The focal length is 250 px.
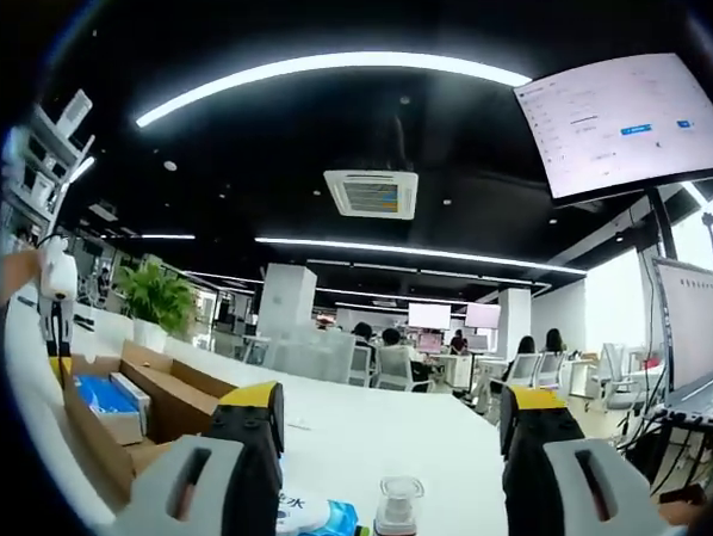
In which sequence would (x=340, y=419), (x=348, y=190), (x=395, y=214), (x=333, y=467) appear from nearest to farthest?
(x=333, y=467) < (x=340, y=419) < (x=348, y=190) < (x=395, y=214)

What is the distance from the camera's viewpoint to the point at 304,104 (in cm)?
186.9

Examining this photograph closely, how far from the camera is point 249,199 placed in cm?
331.8

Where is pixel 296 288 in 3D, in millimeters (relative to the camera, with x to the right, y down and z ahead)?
(-1347, 444, 5498)

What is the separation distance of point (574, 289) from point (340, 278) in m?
5.20

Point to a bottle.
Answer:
(397, 521)

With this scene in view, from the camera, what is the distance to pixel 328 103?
1847 mm

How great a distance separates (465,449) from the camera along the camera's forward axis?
0.37 m

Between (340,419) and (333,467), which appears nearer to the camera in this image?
(333,467)

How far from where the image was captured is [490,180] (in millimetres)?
2399

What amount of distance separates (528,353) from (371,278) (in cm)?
385.5

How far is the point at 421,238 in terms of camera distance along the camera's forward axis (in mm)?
3792

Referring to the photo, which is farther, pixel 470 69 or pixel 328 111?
pixel 328 111

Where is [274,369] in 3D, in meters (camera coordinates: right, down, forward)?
(-0.425, 0.507, 1.157)

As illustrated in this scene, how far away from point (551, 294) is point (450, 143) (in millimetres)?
4622

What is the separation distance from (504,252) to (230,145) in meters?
4.39

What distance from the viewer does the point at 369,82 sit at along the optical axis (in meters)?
1.62

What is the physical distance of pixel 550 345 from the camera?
2.34 metres
